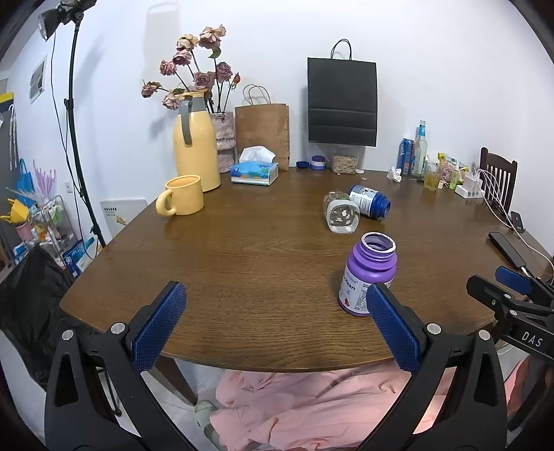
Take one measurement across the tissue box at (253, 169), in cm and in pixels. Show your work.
Physical span ≈ 7.4 cm
Edge pixels: (253, 184), (254, 161)
Span in pixels = √((254 - 253)² + (184 - 161)²) = 23 px
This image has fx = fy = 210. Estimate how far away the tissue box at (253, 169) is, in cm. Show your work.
Depth = focal length · physical span / span in pixels = 210 · 7.4 / 23 = 67.6 cm
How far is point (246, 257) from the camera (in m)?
0.355
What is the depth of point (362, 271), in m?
0.216
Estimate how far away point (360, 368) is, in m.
0.243
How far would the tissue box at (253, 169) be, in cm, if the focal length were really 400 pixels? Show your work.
Depth = focal length · physical span / span in pixels = 400 · 7.4 / 23 = 128.7 cm
